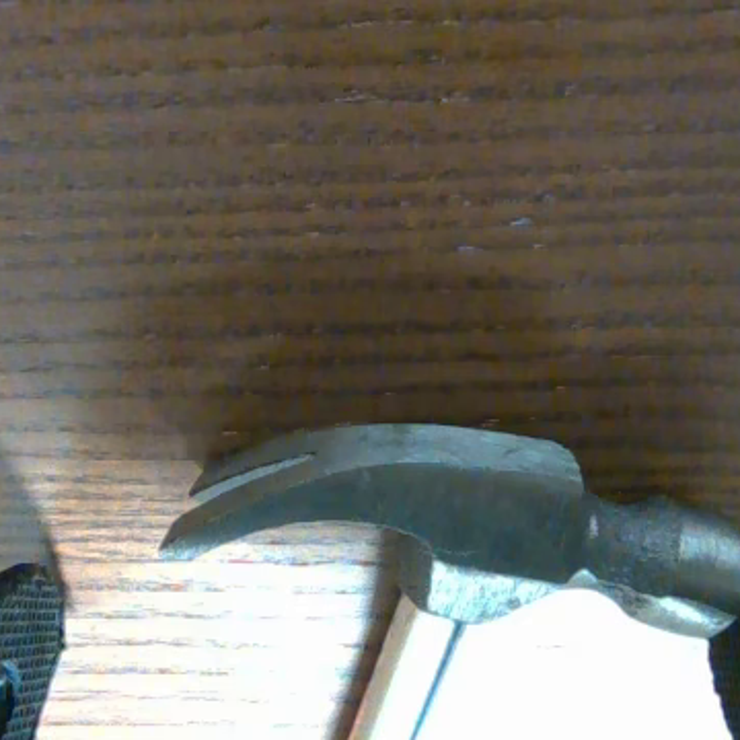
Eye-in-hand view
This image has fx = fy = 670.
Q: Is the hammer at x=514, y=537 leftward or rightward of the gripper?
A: To bring the tool in line with the hammer at x=514, y=537, nudge it right.
